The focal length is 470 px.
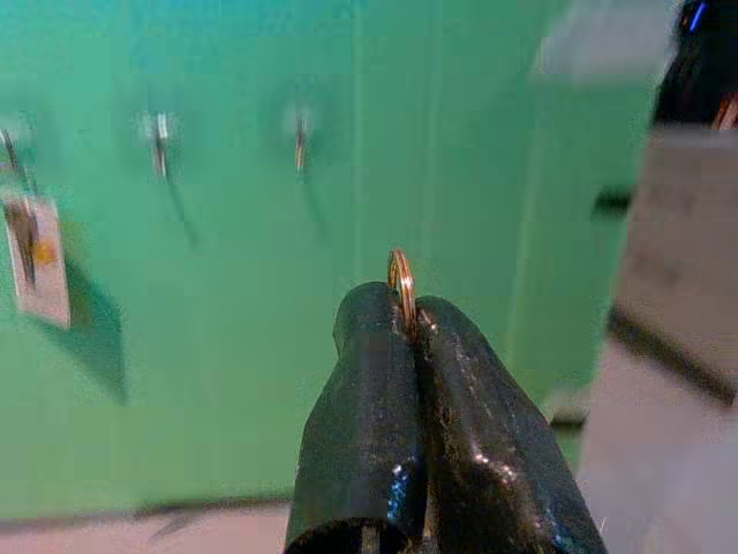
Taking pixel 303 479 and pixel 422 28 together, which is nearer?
pixel 303 479

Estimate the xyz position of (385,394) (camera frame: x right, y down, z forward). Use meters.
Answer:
(0.002, 0.016, 0.062)

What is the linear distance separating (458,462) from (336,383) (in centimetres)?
2.0

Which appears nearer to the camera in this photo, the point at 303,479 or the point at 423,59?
the point at 303,479

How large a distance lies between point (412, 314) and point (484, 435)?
29 millimetres

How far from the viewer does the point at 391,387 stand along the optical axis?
2.49 inches

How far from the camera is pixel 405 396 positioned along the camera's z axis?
63 mm

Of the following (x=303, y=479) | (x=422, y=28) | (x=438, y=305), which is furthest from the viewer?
(x=422, y=28)

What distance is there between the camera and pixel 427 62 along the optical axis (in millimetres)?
286

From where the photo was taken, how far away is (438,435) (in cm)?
6.1

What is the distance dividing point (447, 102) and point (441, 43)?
0.034 meters

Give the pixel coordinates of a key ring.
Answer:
(400,278)

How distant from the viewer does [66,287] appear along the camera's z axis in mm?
318

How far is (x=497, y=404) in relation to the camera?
0.203 feet

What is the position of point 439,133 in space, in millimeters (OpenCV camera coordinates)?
(45, -89, 301)

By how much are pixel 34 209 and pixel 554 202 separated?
350 millimetres

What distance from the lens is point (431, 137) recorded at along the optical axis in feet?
0.991

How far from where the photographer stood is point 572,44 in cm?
28.5
